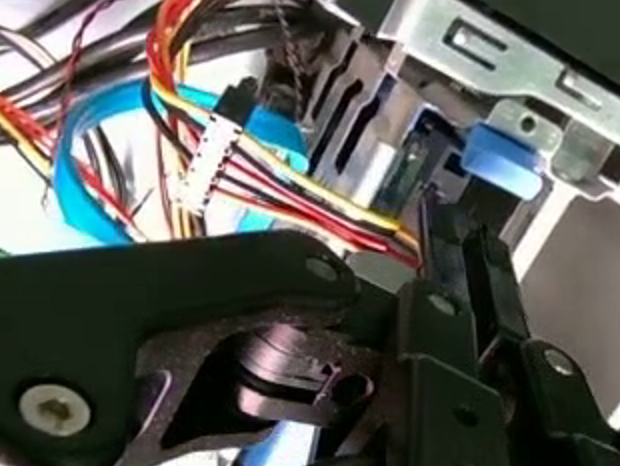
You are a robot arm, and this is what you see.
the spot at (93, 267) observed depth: 9.3 centimetres
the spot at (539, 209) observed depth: 17.6 centimetres
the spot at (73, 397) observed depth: 7.4 centimetres
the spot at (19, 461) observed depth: 6.7 centimetres
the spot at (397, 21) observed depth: 14.3 centimetres
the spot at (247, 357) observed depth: 11.1 centimetres
